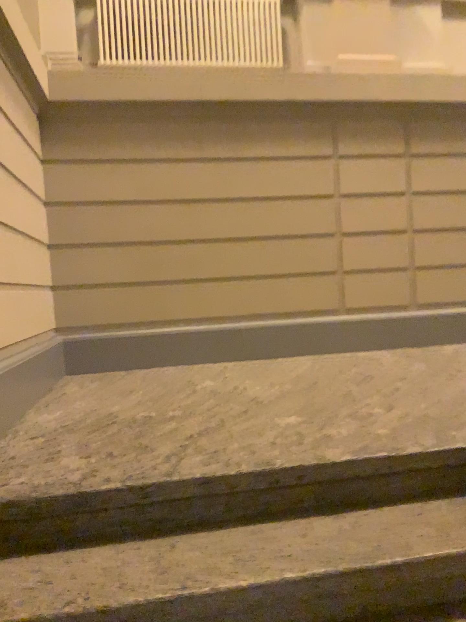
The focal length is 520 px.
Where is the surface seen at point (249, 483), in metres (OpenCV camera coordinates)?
(0.05, 0.54, 1.57)

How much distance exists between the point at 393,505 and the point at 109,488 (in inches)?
33.9

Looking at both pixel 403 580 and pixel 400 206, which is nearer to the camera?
pixel 403 580

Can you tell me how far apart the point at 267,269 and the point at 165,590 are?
9.73 feet

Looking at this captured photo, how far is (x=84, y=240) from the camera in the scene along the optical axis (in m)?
3.77

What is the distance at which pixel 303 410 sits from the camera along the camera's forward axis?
217cm

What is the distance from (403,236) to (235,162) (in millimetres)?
1459

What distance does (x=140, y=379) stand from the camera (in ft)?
10.5

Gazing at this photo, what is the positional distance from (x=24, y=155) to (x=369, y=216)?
2557mm

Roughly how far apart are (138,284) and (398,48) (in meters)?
2.80

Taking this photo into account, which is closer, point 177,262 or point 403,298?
point 177,262

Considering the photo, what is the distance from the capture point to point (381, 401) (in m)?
2.23

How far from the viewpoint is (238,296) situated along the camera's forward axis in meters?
3.97

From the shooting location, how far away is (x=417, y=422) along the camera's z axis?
74.4 inches

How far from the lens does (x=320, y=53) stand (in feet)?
13.5

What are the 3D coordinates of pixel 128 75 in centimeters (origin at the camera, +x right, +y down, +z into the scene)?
(-74, -163, 370)

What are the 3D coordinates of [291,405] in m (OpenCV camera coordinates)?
(0.26, 0.44, 2.27)

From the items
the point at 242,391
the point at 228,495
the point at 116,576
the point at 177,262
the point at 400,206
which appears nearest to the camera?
the point at 116,576

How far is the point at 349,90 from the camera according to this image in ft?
13.1

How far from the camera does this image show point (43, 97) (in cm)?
362

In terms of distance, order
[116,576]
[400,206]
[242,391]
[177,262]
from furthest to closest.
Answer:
[400,206] > [177,262] > [242,391] > [116,576]

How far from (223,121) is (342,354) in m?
1.95

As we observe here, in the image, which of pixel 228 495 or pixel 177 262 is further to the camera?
pixel 177 262
